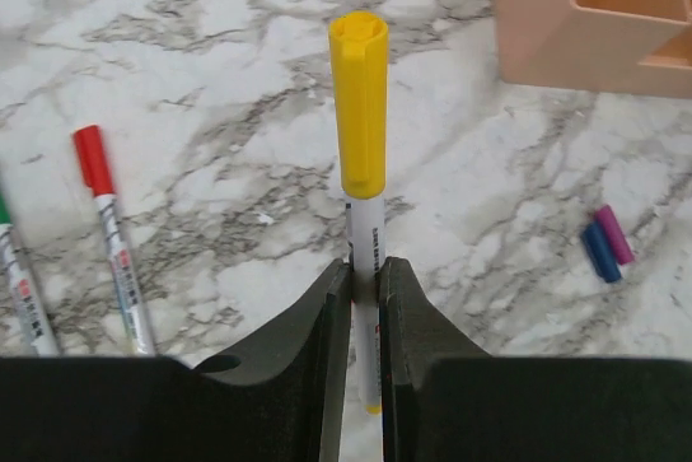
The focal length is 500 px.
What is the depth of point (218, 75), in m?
0.306
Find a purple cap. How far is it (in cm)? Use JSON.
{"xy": [606, 217], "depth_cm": 33.8}
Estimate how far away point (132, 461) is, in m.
0.030
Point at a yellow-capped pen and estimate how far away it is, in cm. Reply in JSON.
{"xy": [359, 35], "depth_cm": 10.1}
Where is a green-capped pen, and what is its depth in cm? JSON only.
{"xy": [28, 306], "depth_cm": 24.3}
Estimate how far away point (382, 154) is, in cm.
11.8
